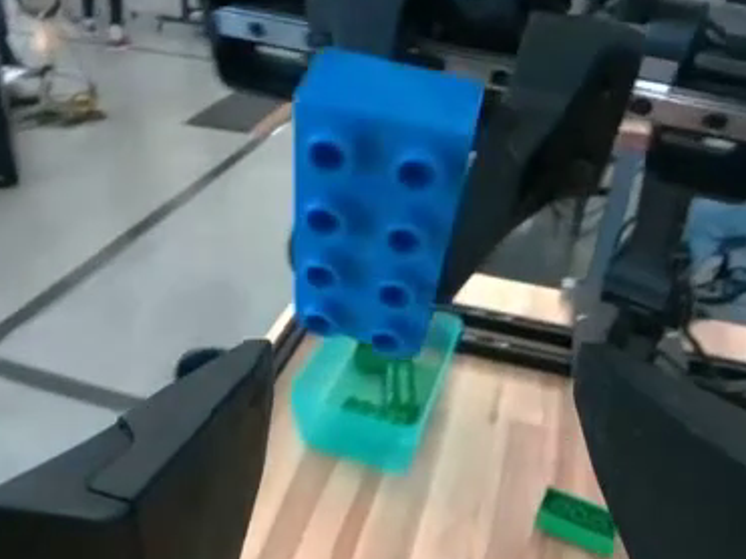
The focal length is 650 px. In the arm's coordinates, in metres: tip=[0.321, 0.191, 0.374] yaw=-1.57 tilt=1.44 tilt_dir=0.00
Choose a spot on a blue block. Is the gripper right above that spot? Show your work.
Blue block: at (373, 206)
Where the gripper would land: below the picture
Offset right in the picture ≈ -0.012 m
Offset up in the picture ≈ 0.026 m
Picture right, in the arm's axes = (cos(yaw), sin(yaw)) = (cos(-1.57), sin(-1.57)) = (0.001, -1.000)
Picture up, in the arm's axes = (-sin(yaw), cos(yaw)) = (1.000, 0.001)
Move = offset right · picture right + offset up · picture up = -0.012 · (0.001, -1.000) + 0.026 · (1.000, 0.001) = (0.026, 0.012) m
Target = tip + move = (0.321, 0.191) + (0.026, 0.012) = (0.347, 0.203) m
Length of the move = √(0.026² + 0.012²) = 0.029 m
Lined up (within 0.02 m)? 0.029 ≥ 0.02, so no
